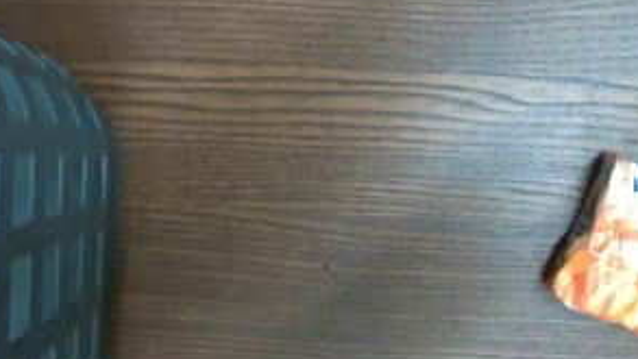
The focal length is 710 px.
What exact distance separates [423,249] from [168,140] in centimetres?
13.6

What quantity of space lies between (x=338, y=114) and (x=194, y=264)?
102 mm

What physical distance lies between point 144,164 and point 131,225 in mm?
31

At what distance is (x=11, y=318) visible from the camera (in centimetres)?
25.0

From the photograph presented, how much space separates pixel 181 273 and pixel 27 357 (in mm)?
110

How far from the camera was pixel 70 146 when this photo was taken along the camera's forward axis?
29.0 centimetres

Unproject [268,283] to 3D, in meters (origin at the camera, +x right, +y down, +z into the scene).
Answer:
(-0.023, 0.051, 0.362)

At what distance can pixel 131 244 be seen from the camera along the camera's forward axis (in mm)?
372

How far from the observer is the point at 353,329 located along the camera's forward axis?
14.03 inches

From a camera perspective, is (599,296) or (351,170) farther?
(351,170)

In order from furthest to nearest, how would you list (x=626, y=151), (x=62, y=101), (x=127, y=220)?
(x=127, y=220)
(x=626, y=151)
(x=62, y=101)

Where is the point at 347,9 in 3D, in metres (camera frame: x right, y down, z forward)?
(0.015, -0.083, 0.350)

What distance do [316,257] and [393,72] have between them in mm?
99

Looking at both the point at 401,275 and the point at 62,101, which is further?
the point at 401,275

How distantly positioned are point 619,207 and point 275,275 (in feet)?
0.555

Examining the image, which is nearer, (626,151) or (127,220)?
(626,151)

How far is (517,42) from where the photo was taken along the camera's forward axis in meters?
0.337

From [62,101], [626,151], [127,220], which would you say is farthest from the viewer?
[127,220]

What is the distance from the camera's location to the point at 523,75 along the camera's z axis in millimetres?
337

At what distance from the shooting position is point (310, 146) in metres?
0.356

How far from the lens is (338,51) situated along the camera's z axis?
0.351 meters

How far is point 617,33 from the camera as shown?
329 millimetres

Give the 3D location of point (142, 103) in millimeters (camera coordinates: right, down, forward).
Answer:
(-83, -38, 368)
